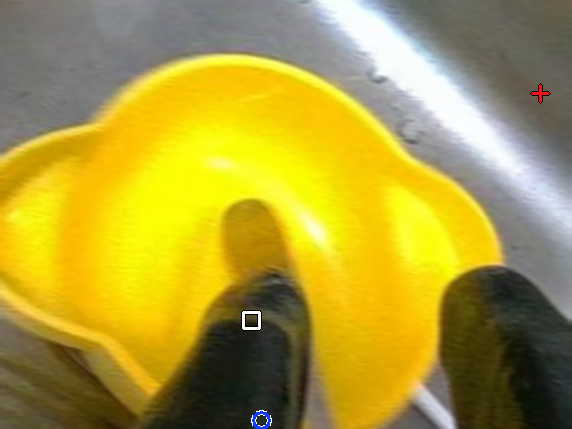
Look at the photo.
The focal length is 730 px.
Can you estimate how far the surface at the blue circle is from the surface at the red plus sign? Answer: 0.235 m.
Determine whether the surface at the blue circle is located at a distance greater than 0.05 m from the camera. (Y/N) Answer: Y.
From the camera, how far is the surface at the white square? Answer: 0.080 m.
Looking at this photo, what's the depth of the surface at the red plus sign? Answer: 0.270 m.
